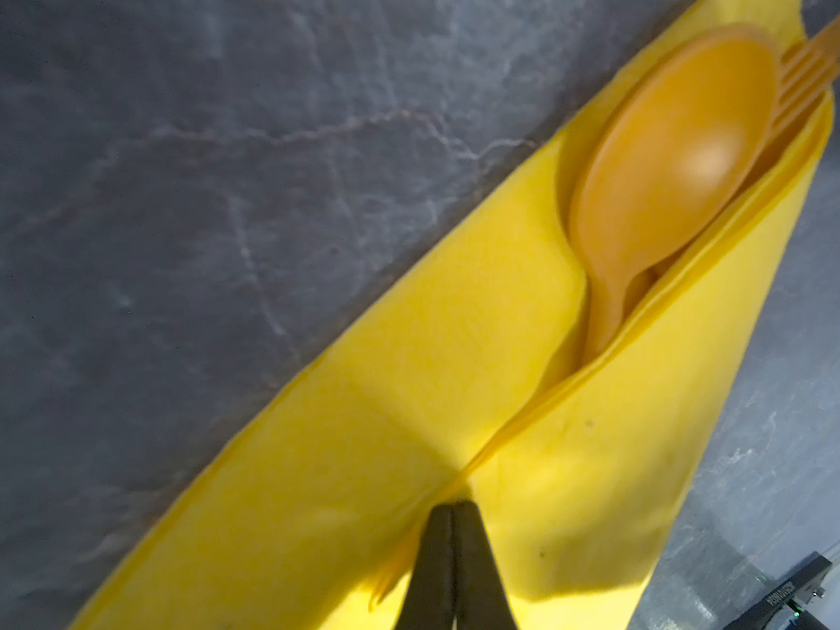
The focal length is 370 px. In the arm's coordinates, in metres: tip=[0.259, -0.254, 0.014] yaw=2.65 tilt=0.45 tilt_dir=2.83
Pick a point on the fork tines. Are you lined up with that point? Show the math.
Fork tines: at (813, 73)
Going straight down, the gripper lands at: (436, 517)
Error right in the picture ≈ 0.089 m
Error up in the picture ≈ 0.101 m
Picture right, in the arm's axes = (cos(yaw), sin(yaw)) = (cos(2.65), sin(2.65)) = (-0.882, 0.472)
Picture up, in the arm's axes = (-sin(yaw), cos(yaw)) = (-0.472, -0.882)
Move = error right × picture right + error up × picture up = 0.089 × (-0.882, 0.472) + 0.101 × (-0.472, -0.882) = (-0.126, -0.047) m
Goal = tip + move = (0.259, -0.254) + (-0.126, -0.047) = (0.133, -0.301) m
Length of the move = √((-0.126)² + (-0.047)²) = 0.134 m
Lined up (within 0.02 m)? 0.134 ≥ 0.02, so no
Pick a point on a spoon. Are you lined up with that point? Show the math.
Spoon: at (674, 152)
Going straight down, the gripper lands at: (436, 517)
Error right in the picture ≈ 0.047 m
Error up in the picture ≈ 0.084 m
Picture right, in the arm's axes = (cos(yaw), sin(yaw)) = (cos(2.65), sin(2.65)) = (-0.882, 0.472)
Picture up, in the arm's axes = (-sin(yaw), cos(yaw)) = (-0.472, -0.882)
Move = error right × picture right + error up × picture up = 0.047 × (-0.882, 0.472) + 0.084 × (-0.472, -0.882) = (-0.081, -0.052) m
Goal = tip + move = (0.259, -0.254) + (-0.081, -0.052) = (0.178, -0.306) m
Length of the move = √((-0.081)² + (-0.052)²) = 0.096 m
Lined up (within 0.02 m)? 0.096 ≥ 0.02, so no
